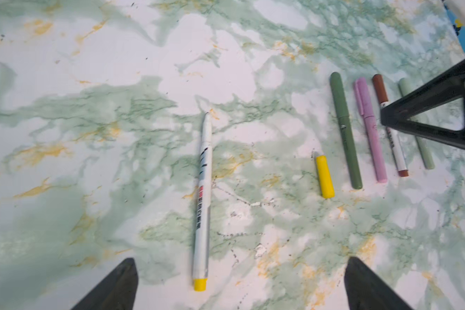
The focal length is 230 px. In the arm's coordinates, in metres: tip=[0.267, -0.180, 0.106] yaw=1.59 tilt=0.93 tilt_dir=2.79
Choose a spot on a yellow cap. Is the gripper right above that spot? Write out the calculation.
Yellow cap: pixel (324, 176)
Spot straight below the gripper: (180, 254)
Error right in the picture ≈ 0.141 m
Error up in the picture ≈ 0.064 m
Picture right, in the arm's axes = (cos(yaw), sin(yaw)) = (cos(1.59), sin(1.59)) = (-0.019, 1.000)
Picture up, in the arm's axes = (-sin(yaw), cos(yaw)) = (-1.000, -0.019)
Move = error right × picture right + error up × picture up = 0.141 × (-0.019, 1.000) + 0.064 × (-1.000, -0.019) = (-0.067, 0.140) m
Goal = tip + move = (0.267, -0.180) + (-0.067, 0.140) = (0.200, -0.040) m
Distance to move = √((-0.067)² + 0.140²) = 0.155 m
Lined up (within 0.02 m)? 0.155 ≥ 0.02, so no
